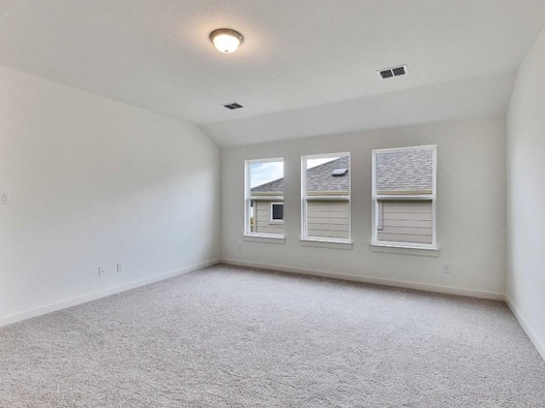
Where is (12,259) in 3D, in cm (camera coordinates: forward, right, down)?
(319, -270, 58)

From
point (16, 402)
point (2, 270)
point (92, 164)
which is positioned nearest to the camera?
point (16, 402)

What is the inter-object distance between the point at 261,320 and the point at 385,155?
311 centimetres

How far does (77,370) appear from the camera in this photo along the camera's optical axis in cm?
231

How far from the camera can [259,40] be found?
2.66 meters

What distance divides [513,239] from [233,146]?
4.52 m

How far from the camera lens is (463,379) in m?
2.26

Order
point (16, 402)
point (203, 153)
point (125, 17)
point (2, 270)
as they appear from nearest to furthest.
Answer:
point (16, 402) < point (125, 17) < point (2, 270) < point (203, 153)

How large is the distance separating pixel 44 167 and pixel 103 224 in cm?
98

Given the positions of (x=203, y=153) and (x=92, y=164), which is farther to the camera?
(x=203, y=153)

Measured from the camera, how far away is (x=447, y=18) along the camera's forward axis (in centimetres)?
236

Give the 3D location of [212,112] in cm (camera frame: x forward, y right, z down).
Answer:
(481, -93, -142)

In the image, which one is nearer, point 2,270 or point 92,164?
point 2,270

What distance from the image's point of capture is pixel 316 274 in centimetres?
529

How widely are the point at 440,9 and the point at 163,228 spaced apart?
14.3 ft

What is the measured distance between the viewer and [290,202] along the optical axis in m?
5.60

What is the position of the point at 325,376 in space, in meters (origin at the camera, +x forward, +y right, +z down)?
(2.28, 0.38, 1.24)

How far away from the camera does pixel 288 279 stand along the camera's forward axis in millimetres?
5041

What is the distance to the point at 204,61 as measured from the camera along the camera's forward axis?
304cm

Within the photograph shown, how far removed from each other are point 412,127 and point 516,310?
8.43 feet

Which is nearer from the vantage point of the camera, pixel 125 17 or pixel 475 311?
pixel 125 17

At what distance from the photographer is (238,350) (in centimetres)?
266

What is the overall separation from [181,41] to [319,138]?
10.0 feet
